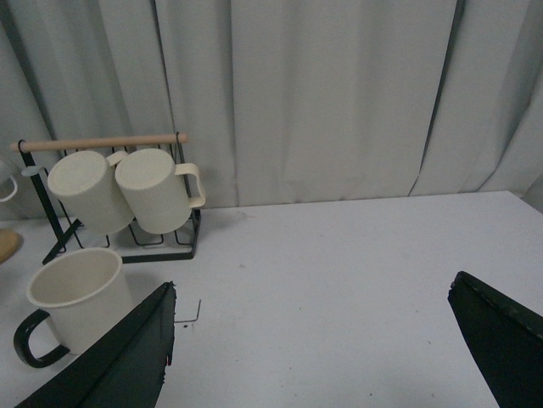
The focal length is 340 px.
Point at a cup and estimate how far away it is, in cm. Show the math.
Location: (148, 176)
Opposite edges: (143, 149), (183, 223)
Span in pixels = √((183 − 143)² + (223 − 149)²) = 84 px
Real span ≈ 11.5 cm
Depth = focal length × real span / span in pixels = 340 × 11.5 / 84 = 46.5 cm
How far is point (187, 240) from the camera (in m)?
0.567
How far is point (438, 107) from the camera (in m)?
0.551
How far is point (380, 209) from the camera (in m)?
0.650
